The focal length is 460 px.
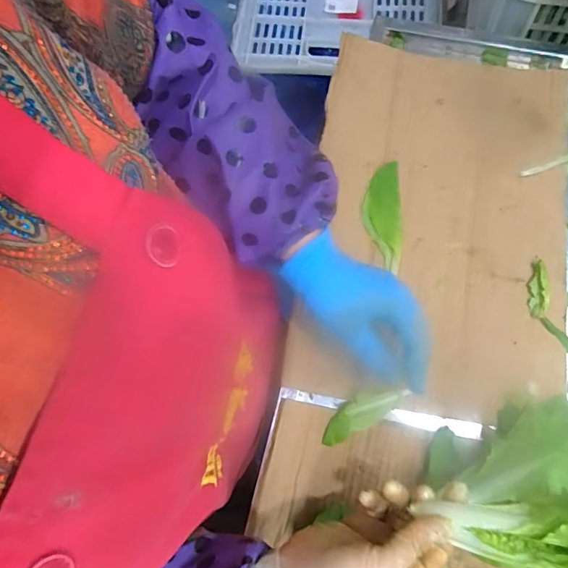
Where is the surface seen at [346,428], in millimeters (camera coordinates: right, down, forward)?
(60, 136, 432)

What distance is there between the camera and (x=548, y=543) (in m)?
0.27

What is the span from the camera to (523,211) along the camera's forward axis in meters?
0.49

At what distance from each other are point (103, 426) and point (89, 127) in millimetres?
127

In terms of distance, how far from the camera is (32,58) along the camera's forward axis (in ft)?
0.60

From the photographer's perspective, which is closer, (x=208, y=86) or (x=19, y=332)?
(x=19, y=332)

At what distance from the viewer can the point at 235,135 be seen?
333 mm

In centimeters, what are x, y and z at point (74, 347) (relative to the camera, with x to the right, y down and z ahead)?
(-8.5, 2.6, 19.5)

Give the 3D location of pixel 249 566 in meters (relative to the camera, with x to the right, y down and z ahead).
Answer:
(-0.022, 0.182, 0.300)

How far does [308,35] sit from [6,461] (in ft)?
2.78

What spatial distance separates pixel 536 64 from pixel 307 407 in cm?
49.3

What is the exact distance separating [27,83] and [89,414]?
0.439ft

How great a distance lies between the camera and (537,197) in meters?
0.49

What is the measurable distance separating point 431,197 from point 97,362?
41.2 centimetres

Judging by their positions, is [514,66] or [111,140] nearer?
[111,140]

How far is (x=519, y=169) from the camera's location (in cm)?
50.5

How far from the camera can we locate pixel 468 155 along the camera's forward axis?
20.36 inches

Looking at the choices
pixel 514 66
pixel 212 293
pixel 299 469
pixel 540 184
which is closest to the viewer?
pixel 212 293

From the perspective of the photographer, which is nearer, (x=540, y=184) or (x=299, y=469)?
(x=299, y=469)

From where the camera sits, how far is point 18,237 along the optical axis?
0.605ft

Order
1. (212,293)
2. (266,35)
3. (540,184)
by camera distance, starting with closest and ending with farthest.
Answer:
(212,293)
(540,184)
(266,35)

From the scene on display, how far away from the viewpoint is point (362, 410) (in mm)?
440

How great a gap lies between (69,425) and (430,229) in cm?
41.3
